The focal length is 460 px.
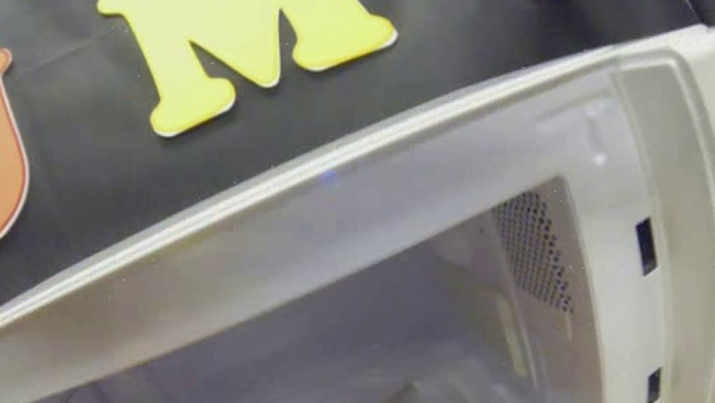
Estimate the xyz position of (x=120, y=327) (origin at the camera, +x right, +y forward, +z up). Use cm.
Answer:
(-5.6, 9.1, -3.3)

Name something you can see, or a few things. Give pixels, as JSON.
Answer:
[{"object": "white box-shaped microwave oven", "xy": [686, 216]}]

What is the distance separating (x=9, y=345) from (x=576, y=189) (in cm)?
16.6

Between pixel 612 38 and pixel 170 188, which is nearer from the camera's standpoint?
pixel 170 188

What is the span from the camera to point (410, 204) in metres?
0.103

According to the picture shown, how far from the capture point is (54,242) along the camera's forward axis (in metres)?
0.493

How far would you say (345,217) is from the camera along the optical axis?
10.0 cm

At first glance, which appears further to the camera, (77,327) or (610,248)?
(610,248)

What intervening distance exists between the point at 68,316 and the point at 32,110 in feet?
1.917

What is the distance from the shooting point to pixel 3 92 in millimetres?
481

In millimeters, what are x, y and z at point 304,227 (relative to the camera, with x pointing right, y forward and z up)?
(-12, 98, -6)

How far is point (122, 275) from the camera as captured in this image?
3.54 inches

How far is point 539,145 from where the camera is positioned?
0.111 meters

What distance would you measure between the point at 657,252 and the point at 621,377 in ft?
0.195

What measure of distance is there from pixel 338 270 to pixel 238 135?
0.497 meters

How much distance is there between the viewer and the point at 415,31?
60.9 centimetres

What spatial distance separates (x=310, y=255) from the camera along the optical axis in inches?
3.89

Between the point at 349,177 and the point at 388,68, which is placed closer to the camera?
the point at 349,177
